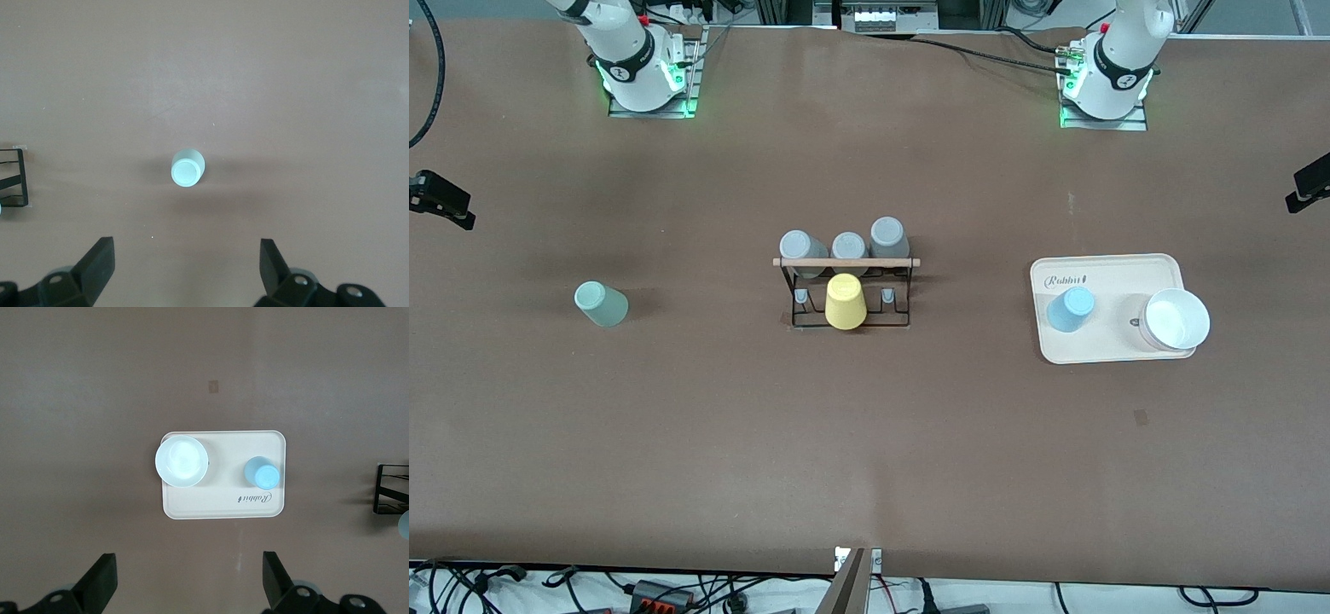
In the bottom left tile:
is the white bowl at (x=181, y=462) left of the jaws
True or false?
True.
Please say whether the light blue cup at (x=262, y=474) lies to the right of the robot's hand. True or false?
True.
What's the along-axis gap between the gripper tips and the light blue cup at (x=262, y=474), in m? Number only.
0.373
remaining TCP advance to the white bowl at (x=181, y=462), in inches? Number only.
17.1
